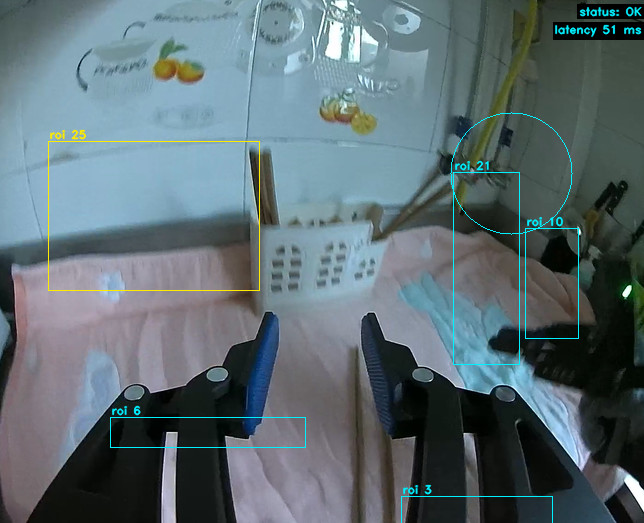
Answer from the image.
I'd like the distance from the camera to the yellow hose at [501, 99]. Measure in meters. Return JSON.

{"answer_m": 0.40}

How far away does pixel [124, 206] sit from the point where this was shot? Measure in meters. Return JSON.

{"answer_m": 0.31}

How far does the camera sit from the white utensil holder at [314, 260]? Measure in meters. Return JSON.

{"answer_m": 0.36}

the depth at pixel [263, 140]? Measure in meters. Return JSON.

{"answer_m": 0.35}

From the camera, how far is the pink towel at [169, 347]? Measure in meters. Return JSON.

{"answer_m": 0.31}

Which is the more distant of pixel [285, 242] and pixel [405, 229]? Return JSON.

{"answer": "pixel [405, 229]"}

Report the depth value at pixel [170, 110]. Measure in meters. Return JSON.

{"answer_m": 0.27}

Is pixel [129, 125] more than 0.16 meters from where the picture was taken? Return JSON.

{"answer": true}

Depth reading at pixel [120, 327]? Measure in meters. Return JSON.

{"answer_m": 0.31}

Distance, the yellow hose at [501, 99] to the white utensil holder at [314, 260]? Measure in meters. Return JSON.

{"answer_m": 0.47}

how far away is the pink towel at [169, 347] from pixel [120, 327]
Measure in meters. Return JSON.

{"answer_m": 0.09}

